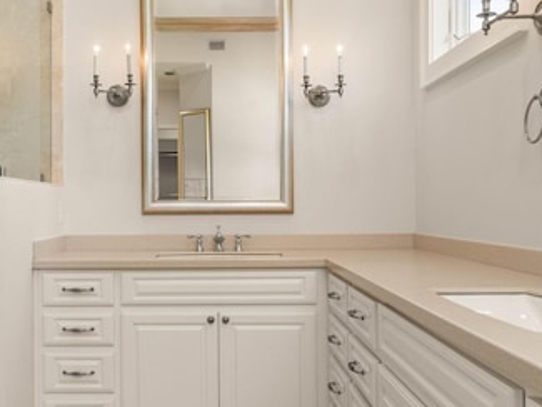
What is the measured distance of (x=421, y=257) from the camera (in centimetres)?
238

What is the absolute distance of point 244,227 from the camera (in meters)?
2.80

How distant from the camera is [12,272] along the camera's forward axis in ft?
6.59

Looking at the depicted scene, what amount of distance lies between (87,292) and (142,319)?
0.27m

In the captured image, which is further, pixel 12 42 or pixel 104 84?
pixel 104 84

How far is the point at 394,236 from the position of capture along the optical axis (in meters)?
2.88

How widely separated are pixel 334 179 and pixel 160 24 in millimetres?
1247

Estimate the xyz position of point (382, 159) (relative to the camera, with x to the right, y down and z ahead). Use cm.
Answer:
(59, -24, 290)

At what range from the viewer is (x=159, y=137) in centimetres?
273

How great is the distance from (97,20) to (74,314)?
1.57m

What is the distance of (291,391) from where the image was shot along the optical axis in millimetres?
2317

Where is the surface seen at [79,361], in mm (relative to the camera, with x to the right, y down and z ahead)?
(-851, 698, 2219)

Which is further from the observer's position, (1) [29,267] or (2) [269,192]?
(2) [269,192]

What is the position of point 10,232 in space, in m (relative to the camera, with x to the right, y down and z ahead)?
(-1.06, 0.12, 2.01)

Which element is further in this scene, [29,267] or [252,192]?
[252,192]

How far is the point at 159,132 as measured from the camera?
108 inches

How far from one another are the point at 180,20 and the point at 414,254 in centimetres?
169

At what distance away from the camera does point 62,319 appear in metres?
2.21

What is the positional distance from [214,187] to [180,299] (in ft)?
2.35

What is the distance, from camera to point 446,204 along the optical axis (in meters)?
2.53

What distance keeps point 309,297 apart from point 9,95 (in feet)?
5.25
